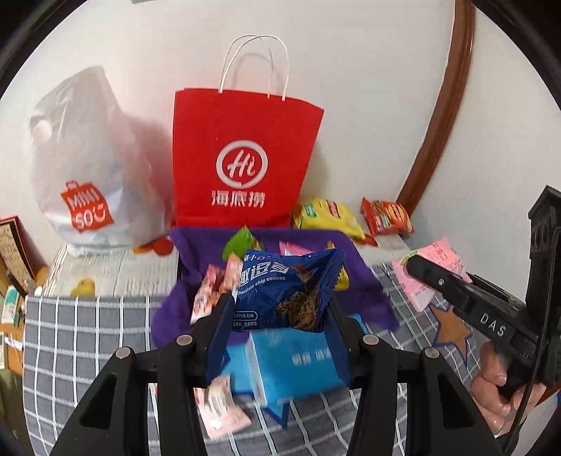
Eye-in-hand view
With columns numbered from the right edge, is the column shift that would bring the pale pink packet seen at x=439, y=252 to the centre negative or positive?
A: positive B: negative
A
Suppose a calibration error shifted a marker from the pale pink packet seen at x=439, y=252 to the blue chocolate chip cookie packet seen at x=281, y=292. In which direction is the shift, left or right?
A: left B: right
A
